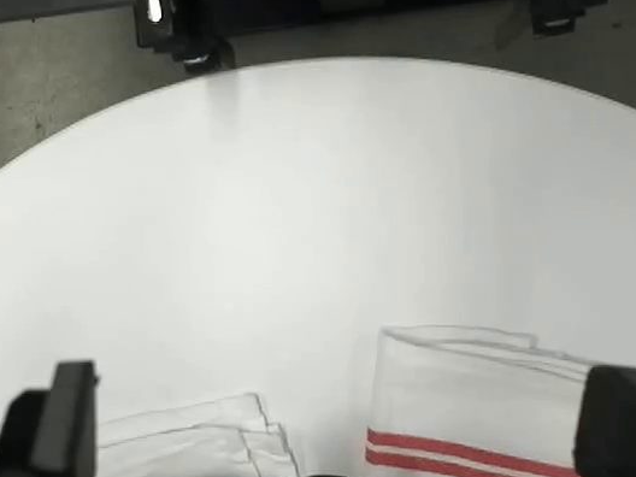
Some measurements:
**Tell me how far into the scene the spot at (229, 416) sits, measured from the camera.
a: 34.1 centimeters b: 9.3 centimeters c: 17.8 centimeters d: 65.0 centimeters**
d

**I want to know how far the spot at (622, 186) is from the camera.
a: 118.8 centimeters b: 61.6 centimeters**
b

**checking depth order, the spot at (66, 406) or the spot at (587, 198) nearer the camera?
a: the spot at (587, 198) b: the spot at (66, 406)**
b

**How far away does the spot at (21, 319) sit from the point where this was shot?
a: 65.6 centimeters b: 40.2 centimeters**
a

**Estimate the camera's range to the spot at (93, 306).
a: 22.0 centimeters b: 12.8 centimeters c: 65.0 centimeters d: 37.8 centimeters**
c

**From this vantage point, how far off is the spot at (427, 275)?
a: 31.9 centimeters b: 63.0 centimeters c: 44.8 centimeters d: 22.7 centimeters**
b

